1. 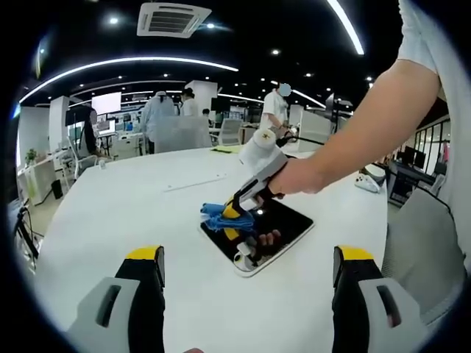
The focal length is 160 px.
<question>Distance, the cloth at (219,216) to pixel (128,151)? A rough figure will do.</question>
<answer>9 ft.</answer>
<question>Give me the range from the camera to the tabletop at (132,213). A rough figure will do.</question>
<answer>1 ft.</answer>
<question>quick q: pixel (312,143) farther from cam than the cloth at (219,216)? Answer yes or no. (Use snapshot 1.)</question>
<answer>Yes.</answer>
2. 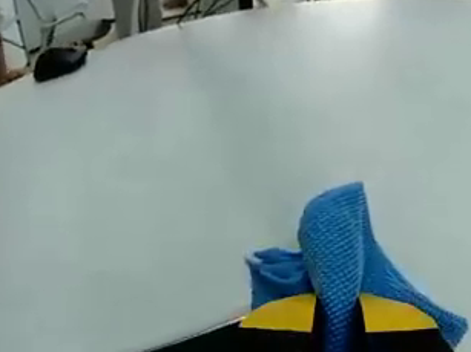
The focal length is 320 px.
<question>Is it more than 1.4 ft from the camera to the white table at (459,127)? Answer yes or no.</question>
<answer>No.</answer>
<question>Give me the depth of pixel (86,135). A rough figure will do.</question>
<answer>1 ft.</answer>
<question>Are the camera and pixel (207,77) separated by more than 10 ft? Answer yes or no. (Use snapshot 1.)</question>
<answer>Yes.</answer>
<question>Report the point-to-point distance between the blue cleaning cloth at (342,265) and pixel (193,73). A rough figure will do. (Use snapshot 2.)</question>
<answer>1 ft.</answer>
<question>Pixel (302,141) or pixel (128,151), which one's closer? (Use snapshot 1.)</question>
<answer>Pixel (302,141).</answer>
